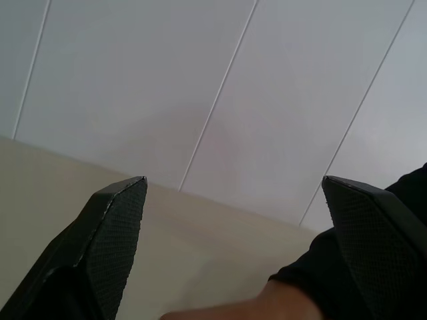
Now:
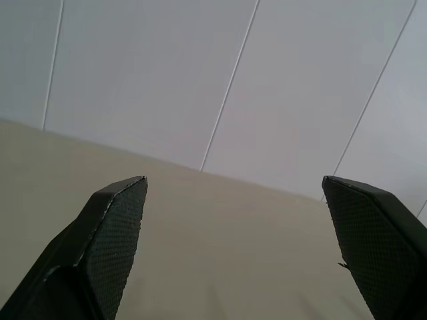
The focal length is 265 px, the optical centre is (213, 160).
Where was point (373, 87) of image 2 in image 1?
[349, 117]
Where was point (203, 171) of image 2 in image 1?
[181, 191]
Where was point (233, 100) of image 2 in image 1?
[216, 121]
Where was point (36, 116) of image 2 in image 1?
[8, 124]
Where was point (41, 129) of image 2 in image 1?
[11, 139]
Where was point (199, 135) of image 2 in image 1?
[180, 154]
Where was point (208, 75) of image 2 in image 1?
[192, 95]
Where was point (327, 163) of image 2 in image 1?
[305, 188]
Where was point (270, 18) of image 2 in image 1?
[255, 45]
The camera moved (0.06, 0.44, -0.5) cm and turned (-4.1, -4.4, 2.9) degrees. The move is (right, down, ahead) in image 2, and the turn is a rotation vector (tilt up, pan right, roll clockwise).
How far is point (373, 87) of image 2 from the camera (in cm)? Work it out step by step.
Match in image 1: (349, 117)
Lens distortion: small
With the camera's turn undone = (349, 117) rotated by (4.1, 4.4, -2.9) degrees = (375, 87)
Parallax in x = 375 − 373 = 2 px, too small to triangulate
Depth ≈ 68.4 cm
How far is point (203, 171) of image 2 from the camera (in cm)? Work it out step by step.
Match in image 1: (181, 191)
Lens distortion: small
With the camera's turn undone = (181, 191) rotated by (4.1, 4.4, -2.9) degrees = (203, 173)
Parallax in y = 173 − 171 = 2 px, too small to triangulate
Depth ≈ 68.5 cm
